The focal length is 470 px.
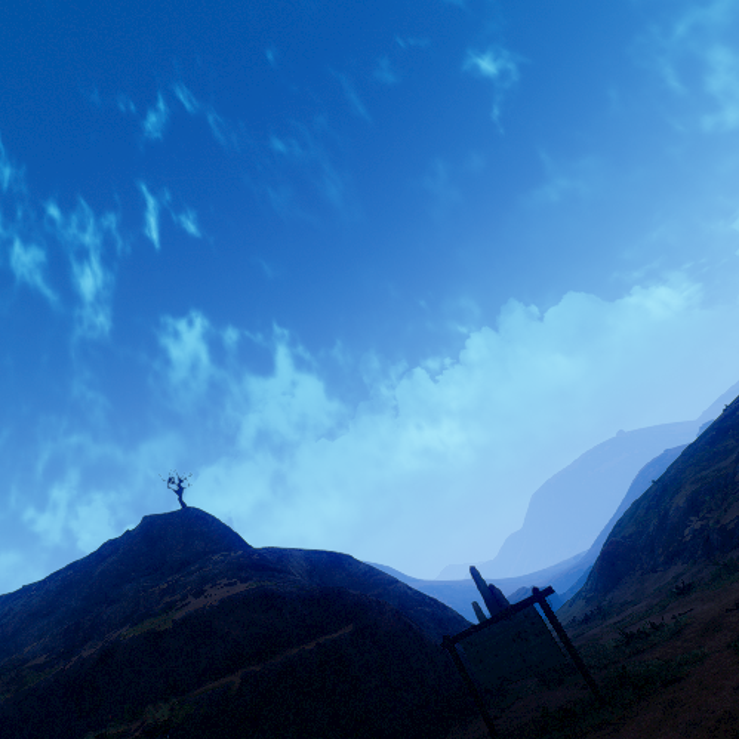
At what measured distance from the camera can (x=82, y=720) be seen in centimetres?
1453

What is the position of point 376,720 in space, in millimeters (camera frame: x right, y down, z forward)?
(92, 9653, 13053)

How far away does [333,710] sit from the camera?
12.5m

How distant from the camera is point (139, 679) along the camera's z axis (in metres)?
15.0

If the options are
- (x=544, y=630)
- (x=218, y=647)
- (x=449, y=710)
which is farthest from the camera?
(x=218, y=647)

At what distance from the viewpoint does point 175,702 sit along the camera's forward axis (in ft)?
41.0

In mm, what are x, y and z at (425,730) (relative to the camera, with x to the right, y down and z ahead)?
(1457, 10135, 13436)

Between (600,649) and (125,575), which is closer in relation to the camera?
(600,649)

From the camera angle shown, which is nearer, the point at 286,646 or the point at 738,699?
the point at 738,699

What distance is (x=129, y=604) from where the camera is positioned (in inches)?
976

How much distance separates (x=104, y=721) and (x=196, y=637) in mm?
3370

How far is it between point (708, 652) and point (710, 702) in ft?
10.7

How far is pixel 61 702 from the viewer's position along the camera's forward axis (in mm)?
15550

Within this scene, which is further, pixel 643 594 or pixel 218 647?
pixel 643 594

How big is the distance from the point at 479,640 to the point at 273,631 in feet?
28.4

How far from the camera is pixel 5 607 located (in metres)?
34.4

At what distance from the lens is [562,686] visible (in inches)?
528

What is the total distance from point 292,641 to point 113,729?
19.4 ft

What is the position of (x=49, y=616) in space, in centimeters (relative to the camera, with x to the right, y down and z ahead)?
(-2169, 1666, 2997)

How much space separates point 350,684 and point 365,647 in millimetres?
1868

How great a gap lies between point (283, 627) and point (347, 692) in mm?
4314

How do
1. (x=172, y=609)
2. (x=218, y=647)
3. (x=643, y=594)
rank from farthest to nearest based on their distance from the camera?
(x=643, y=594) > (x=172, y=609) > (x=218, y=647)

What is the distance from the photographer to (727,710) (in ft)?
22.1
